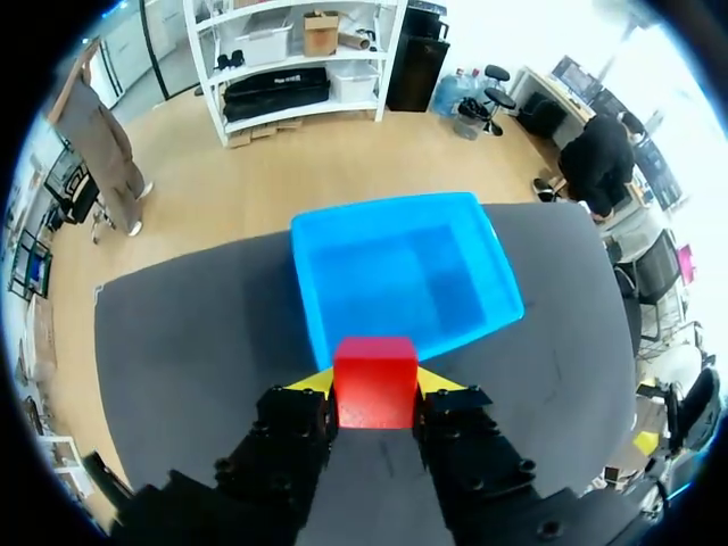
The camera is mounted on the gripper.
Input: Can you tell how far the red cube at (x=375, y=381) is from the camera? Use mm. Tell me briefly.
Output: That's 90 millimetres.
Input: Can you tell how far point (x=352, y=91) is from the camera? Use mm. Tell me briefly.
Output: That's 1189 millimetres.
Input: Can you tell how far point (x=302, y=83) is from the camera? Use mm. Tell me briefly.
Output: That's 1089 millimetres.
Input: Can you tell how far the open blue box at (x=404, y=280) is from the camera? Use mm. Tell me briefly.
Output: That's 297 millimetres.
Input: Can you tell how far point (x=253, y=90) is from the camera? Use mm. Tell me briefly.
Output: That's 989 millimetres.
